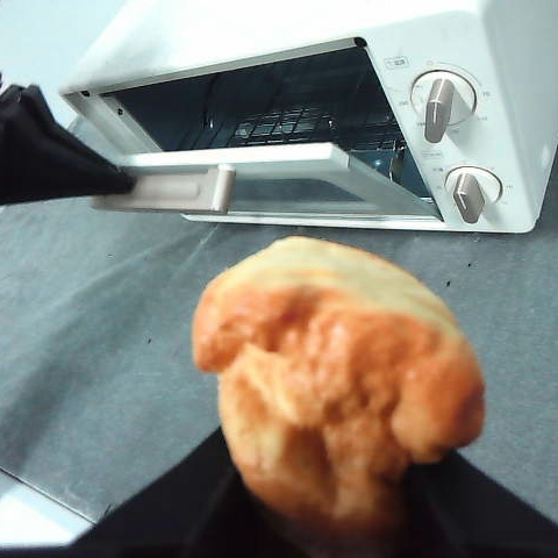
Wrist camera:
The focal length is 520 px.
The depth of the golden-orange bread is 0.076 metres.
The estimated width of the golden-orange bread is 0.044 metres.
